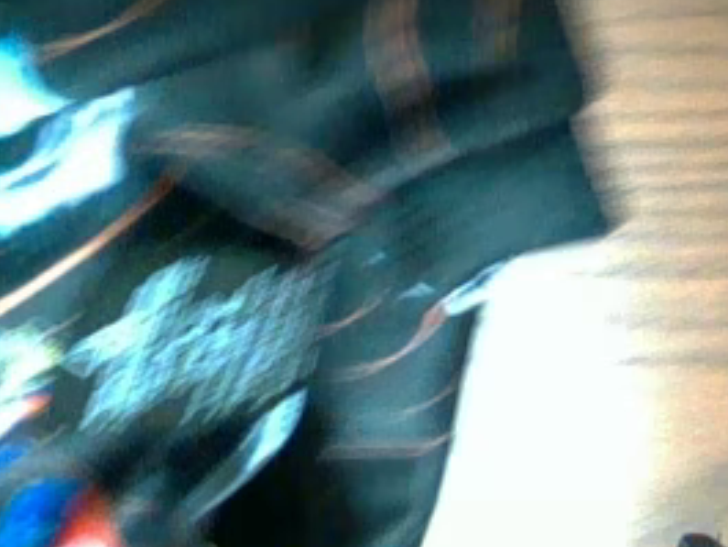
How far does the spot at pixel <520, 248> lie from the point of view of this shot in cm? Depth: 16.5 centimeters.
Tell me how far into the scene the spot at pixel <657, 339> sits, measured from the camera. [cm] It's about 17.6 centimeters away.
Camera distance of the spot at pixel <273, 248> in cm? Looks like 15.9 centimeters.
